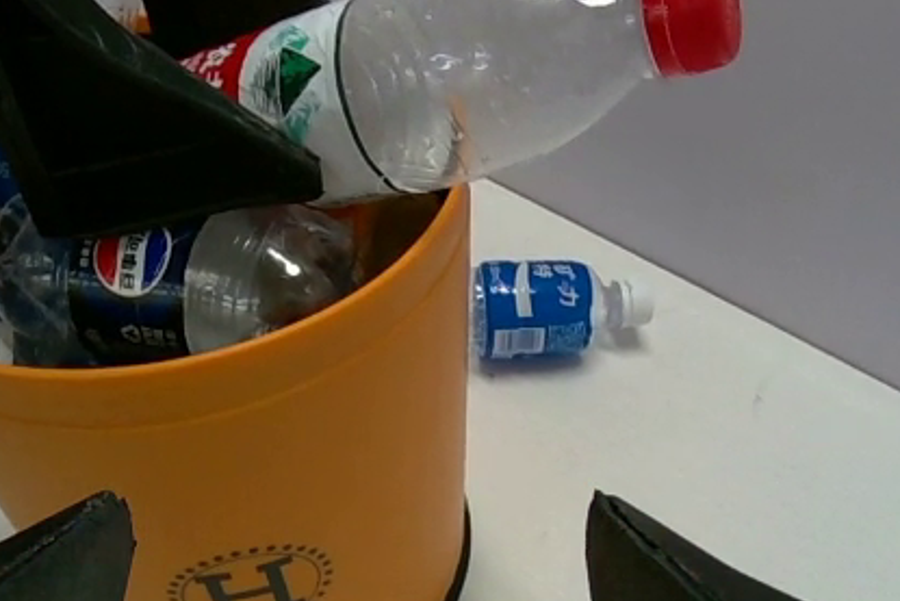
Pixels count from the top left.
Depth-wise, along the approach, the tall orange bin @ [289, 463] lies in front of the fingers by 79 millimeters.
The axial distance from the jaws to the small bottle @ [534, 309] is 313 millimeters.
The lateral shift required before the jaws line up with the tall orange bin is 27 millimeters left.
The off-center distance of the small bottle @ [534, 309] from the gripper centerline is 94 millimeters right.
